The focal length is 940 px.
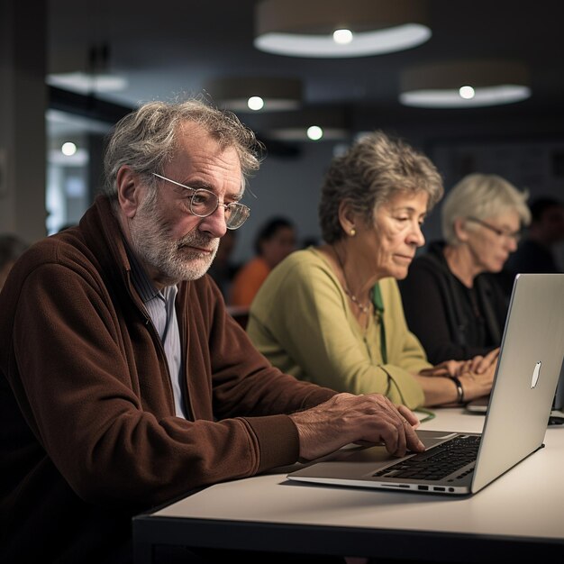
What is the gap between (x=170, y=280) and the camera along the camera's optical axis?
1.87 metres

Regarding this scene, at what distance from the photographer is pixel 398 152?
2686mm

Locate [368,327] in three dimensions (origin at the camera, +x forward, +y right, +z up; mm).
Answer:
(2732, 251, -133)

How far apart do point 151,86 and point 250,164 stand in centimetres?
877

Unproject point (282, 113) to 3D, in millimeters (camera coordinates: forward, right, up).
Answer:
(11375, 5, 2037)

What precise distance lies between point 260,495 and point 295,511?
11 centimetres

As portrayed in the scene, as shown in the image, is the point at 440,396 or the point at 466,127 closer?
the point at 440,396

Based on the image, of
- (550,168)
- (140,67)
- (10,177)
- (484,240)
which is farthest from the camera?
(550,168)

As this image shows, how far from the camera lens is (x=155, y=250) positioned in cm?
179

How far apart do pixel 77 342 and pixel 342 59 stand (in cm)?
783

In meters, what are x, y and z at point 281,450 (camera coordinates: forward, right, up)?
(1.58, 0.00, -0.28)

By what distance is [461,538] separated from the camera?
121 centimetres

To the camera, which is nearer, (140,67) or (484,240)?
(484,240)

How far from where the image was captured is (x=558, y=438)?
1988mm

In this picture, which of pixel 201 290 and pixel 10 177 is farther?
pixel 10 177

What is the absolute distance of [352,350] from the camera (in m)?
2.40

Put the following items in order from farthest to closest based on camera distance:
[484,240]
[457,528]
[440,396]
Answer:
[484,240]
[440,396]
[457,528]

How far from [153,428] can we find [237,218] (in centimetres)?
64

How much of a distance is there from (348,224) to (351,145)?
0.82 feet

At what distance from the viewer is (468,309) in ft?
11.5

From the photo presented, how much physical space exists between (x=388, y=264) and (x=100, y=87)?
712 cm

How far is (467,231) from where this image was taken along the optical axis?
12.0ft

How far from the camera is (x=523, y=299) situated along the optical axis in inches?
57.2
